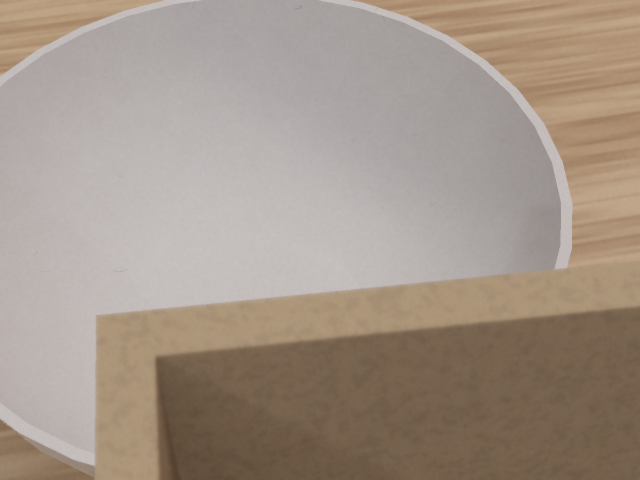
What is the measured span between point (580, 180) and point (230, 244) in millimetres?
124

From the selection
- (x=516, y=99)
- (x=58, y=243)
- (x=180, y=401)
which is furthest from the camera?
(x=58, y=243)

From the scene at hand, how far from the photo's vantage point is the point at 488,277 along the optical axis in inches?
6.70

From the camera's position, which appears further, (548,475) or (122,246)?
(122,246)

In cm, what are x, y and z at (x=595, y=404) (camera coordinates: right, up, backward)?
(4.3, -2.6, -18.5)

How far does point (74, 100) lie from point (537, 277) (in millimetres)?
239

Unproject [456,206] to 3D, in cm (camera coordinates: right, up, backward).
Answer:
(4.3, 1.0, -37.2)

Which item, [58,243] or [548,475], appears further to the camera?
[58,243]

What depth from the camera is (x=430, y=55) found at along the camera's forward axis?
37.1 centimetres

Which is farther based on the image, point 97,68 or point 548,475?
point 97,68

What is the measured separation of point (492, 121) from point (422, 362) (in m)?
0.200

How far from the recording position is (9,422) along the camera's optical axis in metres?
0.279

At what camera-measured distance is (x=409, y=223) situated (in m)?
0.383

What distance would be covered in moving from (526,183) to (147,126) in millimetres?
128

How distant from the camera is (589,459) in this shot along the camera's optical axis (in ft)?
0.650

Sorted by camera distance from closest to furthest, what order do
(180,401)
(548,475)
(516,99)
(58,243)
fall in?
(180,401)
(548,475)
(516,99)
(58,243)

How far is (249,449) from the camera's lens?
183 mm

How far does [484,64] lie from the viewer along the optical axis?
0.359m

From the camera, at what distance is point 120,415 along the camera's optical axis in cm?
15.6

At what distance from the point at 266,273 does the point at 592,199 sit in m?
0.116

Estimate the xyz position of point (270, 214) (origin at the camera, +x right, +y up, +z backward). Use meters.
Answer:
(-0.017, 0.009, -0.399)

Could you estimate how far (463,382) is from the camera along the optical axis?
17.6 centimetres

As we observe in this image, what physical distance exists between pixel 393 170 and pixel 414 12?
0.113 m
